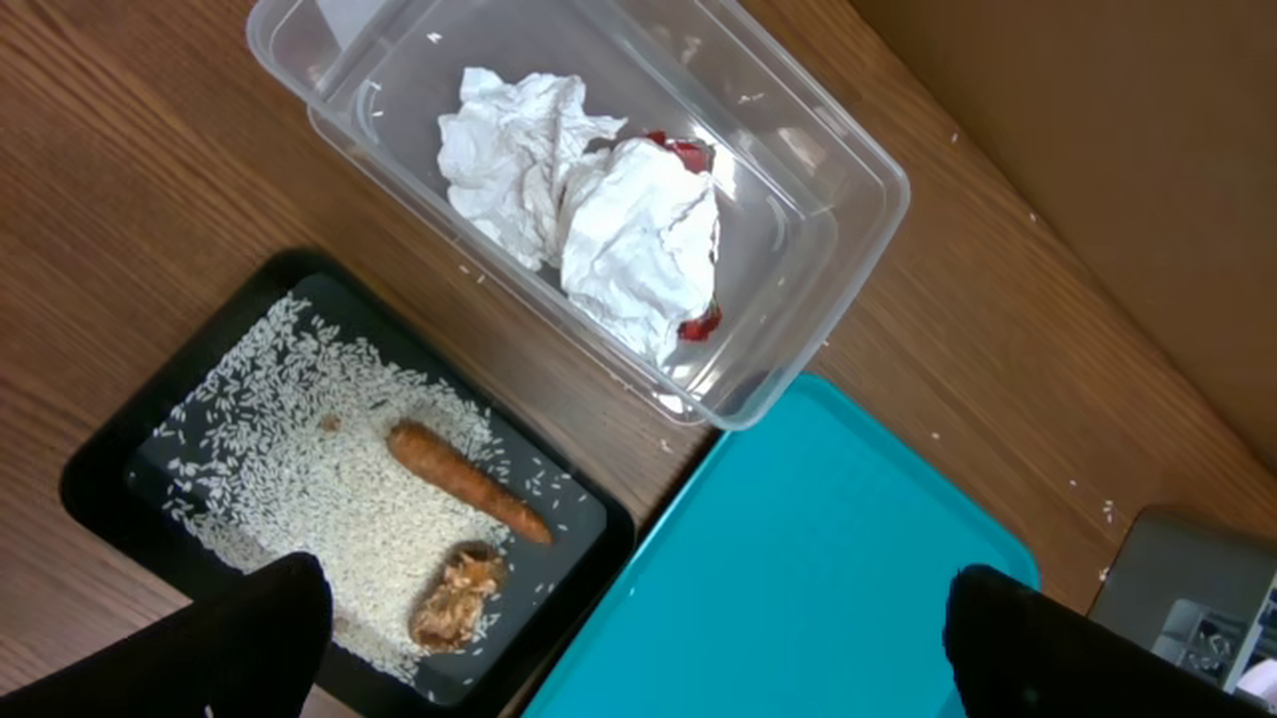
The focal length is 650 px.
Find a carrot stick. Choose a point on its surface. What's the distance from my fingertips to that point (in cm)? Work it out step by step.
Where the fingertips would meet: pixel (635, 591), depth: about 9.5 cm
Carrot stick: pixel (424, 451), depth: about 38.4 cm
Forward = object depth - fingertip depth = 38.4 - 9.5 = 28.9 cm
Right of the fingertips: about -12.8 cm
Down from the fingertips: about 2.0 cm
Distance = sqrt(forward^2 + right^2 + down^2) = sqrt(28.9^2 + (-12.8)^2 + 2.0^2) = 31.7 cm
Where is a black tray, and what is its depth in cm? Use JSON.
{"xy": [112, 477], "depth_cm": 36.2}
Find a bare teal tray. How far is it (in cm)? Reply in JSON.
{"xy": [769, 617], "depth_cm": 46.8}
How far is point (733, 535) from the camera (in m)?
0.459
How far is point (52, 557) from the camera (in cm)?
35.7
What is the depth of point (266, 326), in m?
0.382
